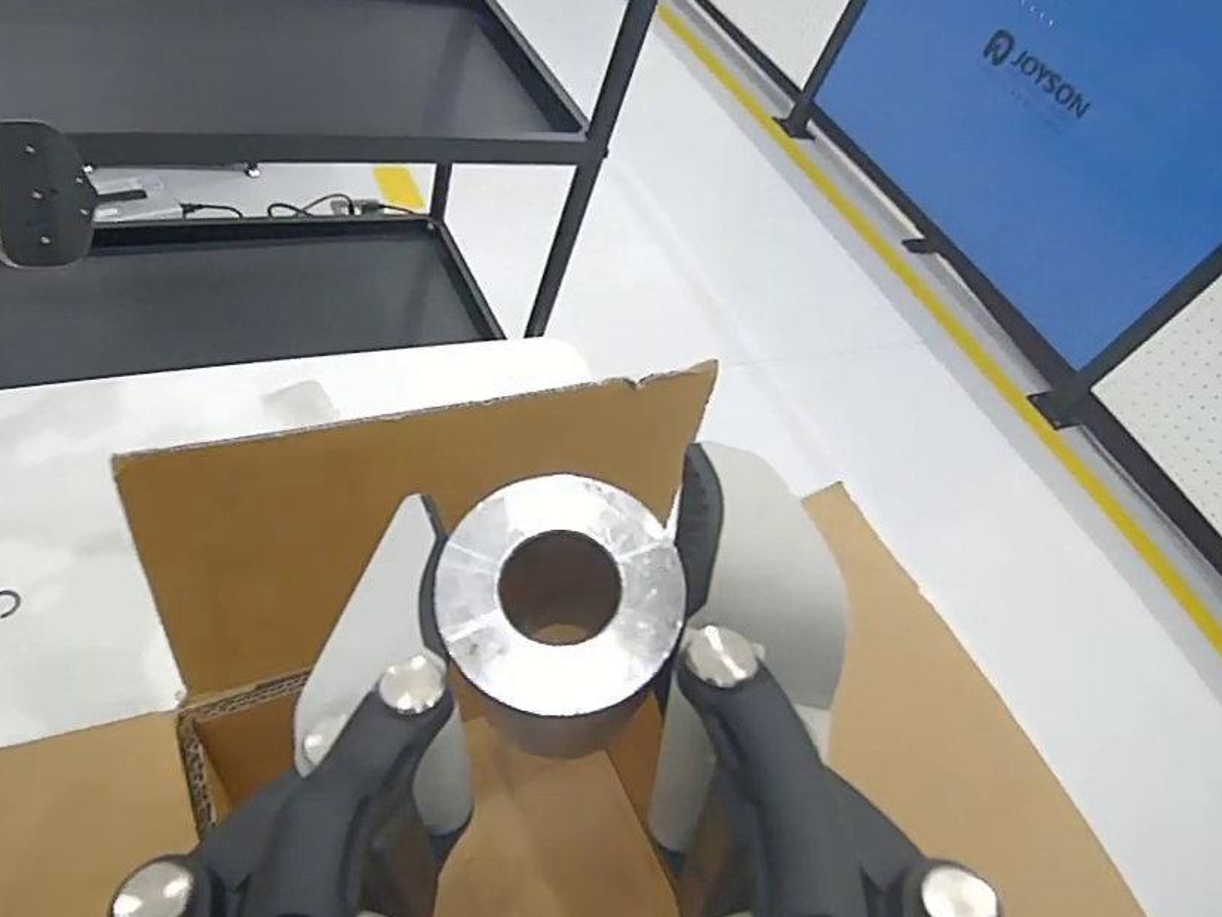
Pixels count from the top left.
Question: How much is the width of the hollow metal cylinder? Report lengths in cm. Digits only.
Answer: 3.6

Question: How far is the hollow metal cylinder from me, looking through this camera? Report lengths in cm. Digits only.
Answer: 10.5

